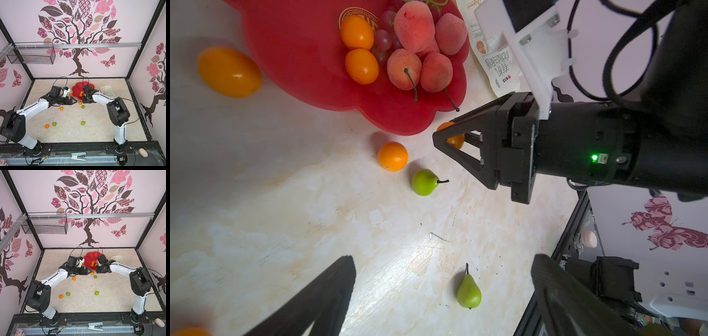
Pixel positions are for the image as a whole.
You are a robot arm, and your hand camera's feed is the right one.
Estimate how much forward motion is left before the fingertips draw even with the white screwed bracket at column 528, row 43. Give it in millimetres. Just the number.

95

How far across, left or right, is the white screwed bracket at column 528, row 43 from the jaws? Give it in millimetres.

right: 64

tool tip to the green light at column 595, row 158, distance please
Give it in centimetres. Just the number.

12.3

